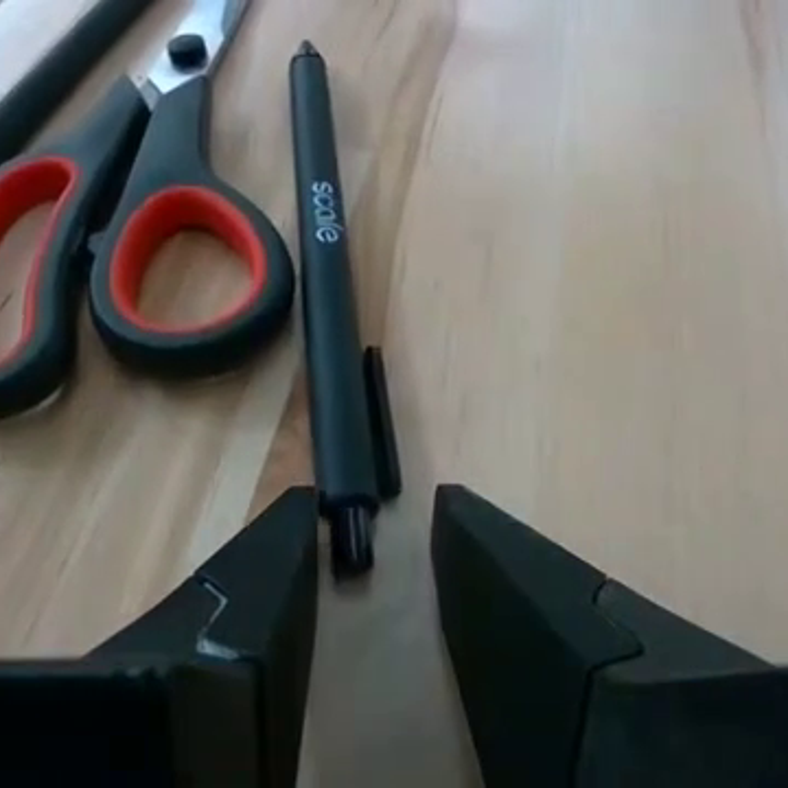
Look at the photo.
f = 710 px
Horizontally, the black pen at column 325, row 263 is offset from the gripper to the left.
